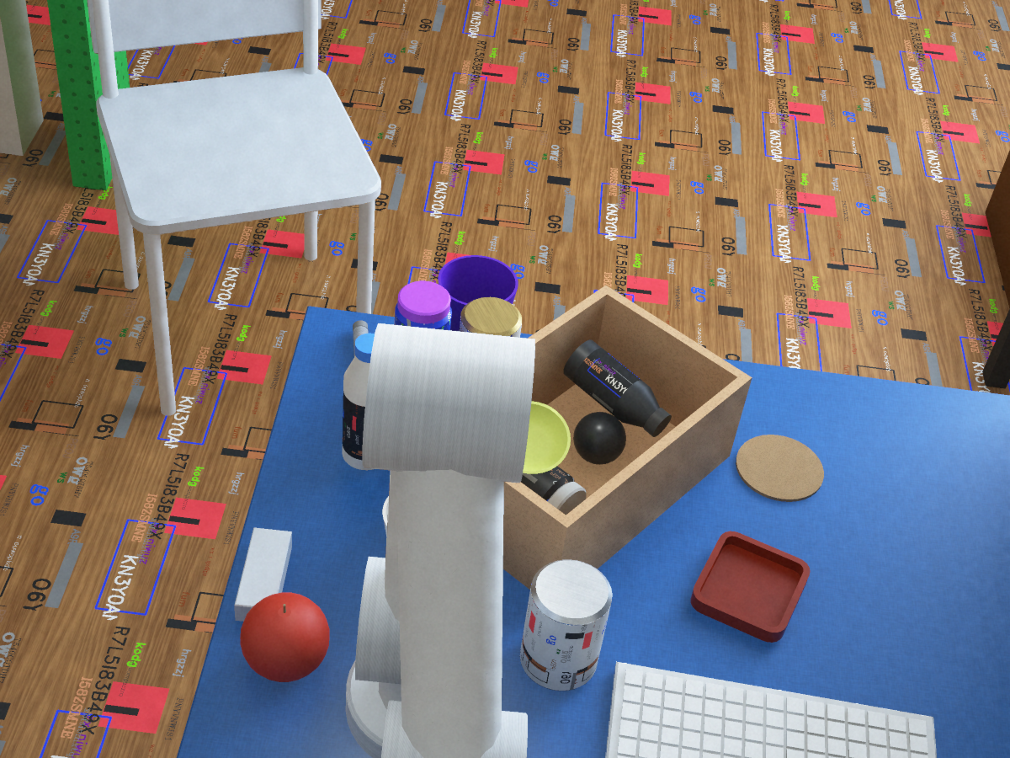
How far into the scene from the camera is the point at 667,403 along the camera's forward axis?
162.0cm

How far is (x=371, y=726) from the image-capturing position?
4.190ft

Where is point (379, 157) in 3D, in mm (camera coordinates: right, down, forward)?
(-295, -520, 3413)

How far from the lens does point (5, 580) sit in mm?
2439

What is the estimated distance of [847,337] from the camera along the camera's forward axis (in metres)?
3.094

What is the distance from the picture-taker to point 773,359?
9.912 feet

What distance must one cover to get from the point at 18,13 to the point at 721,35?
1.842 metres

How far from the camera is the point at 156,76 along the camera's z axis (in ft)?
11.723

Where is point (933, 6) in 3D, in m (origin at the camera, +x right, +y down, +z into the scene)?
(1.237, -1.074, 4.198)

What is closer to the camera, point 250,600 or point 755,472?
point 250,600

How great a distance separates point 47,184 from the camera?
3.223m

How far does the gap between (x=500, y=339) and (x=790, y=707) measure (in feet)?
1.722

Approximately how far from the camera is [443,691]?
3.666ft

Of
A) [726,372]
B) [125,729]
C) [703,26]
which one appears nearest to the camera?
[726,372]

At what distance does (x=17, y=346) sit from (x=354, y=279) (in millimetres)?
695

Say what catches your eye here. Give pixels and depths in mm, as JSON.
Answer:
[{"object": "can", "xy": [565, 624], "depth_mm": 1289}, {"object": "coaster", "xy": [779, 467], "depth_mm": 1596}]

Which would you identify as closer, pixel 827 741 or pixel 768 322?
pixel 827 741

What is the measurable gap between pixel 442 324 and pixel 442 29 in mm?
2487
